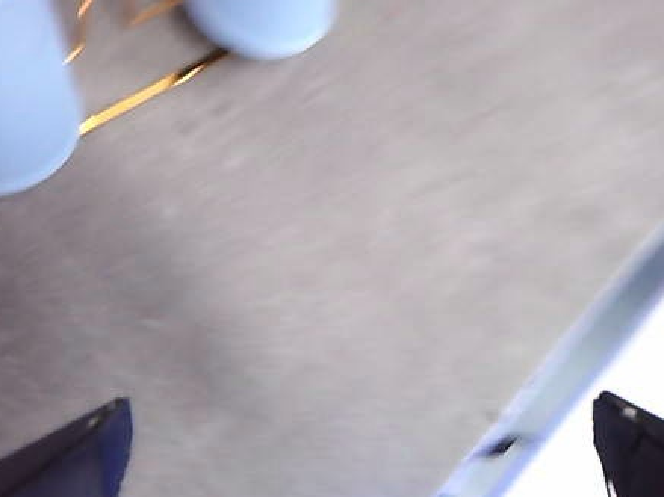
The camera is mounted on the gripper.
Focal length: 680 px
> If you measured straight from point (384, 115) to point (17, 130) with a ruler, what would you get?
Roughly 238 millimetres in a straight line.
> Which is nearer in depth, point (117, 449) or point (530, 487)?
That's point (117, 449).
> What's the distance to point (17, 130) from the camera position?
Roughly 296 millimetres.
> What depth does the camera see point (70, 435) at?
It's 112 millimetres away.
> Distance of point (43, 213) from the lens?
Close to 363 millimetres.
